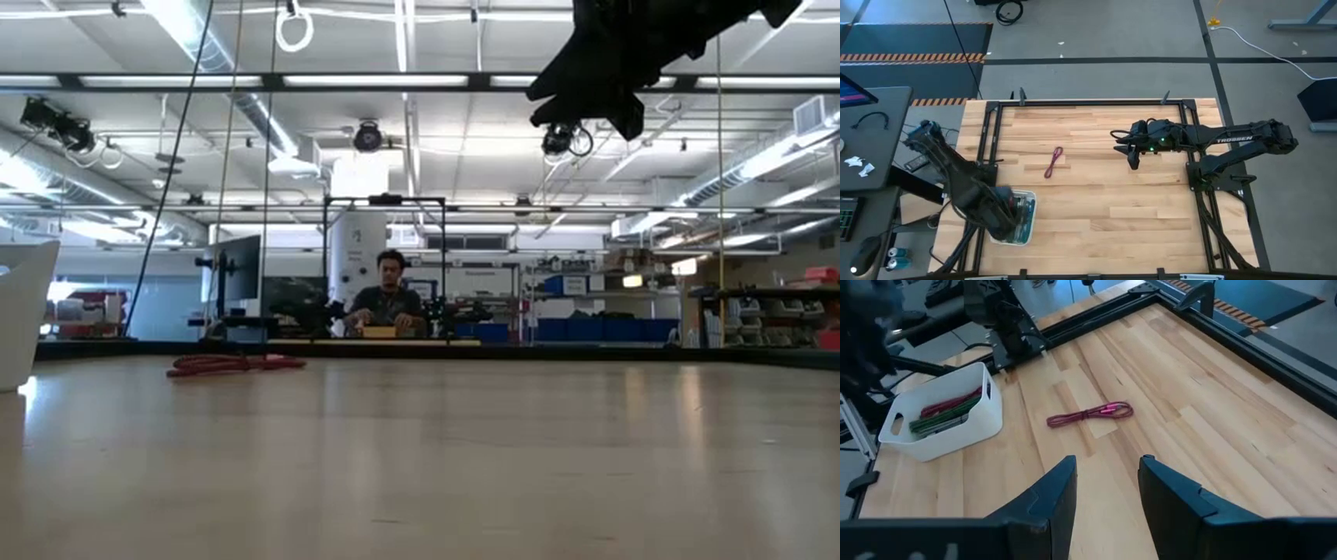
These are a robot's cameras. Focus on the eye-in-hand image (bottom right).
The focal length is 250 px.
Q: In the left-right direction, how far is the white tray at (964, 431) from the fingers?
A: Left 22.6cm.
Q: Could you estimate how far the white tray at (964, 431) is from the camera?
A: Roughly 44.1cm.
